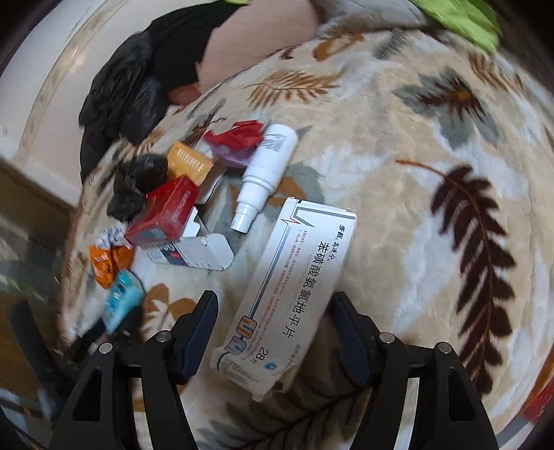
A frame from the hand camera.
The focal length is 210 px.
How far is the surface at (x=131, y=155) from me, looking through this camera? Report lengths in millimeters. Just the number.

406

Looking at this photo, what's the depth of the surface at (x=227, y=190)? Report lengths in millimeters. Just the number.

184

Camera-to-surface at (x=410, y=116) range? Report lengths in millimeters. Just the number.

130

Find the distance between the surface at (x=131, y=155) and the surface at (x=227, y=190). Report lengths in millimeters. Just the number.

413

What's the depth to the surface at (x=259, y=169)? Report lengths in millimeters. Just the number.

156

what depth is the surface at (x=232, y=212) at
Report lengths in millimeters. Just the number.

170

